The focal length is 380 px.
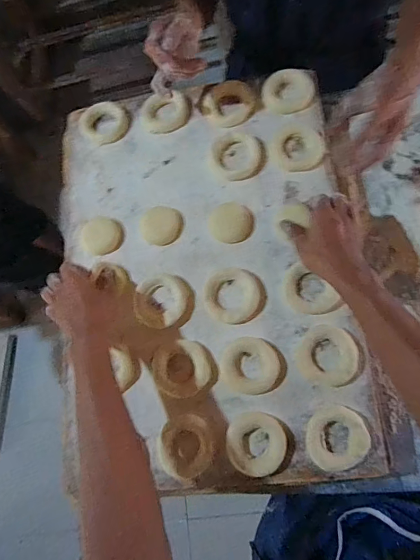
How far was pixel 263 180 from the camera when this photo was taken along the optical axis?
57.0cm

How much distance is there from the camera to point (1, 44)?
1.461 meters

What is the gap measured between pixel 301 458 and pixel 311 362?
0.120 m

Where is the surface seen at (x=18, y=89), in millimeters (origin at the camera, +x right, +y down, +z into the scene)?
(-776, -774, 1555)

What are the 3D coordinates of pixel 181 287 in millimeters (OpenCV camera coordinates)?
(-40, 10, 546)

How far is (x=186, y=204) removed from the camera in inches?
22.93

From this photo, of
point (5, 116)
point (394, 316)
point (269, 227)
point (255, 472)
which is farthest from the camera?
point (5, 116)

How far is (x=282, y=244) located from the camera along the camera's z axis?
0.543m

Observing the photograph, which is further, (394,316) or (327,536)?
(327,536)

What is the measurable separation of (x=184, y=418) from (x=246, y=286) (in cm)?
19.4

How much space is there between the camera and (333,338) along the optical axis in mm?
506

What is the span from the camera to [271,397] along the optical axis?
0.507 m

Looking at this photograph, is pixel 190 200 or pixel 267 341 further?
pixel 190 200

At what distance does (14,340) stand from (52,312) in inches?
48.29

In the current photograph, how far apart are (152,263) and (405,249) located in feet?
1.248

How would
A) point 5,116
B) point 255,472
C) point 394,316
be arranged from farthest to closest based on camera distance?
point 5,116, point 255,472, point 394,316

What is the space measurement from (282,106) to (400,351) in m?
0.408

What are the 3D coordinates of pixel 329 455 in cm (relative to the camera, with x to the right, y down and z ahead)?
(14.7, 21.6, 47.2)

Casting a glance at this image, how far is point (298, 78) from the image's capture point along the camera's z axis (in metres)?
0.591

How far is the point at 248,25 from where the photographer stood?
0.654m

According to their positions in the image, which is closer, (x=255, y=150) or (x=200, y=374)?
(x=200, y=374)

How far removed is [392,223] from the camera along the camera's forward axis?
594mm

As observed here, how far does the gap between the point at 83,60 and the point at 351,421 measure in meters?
1.790
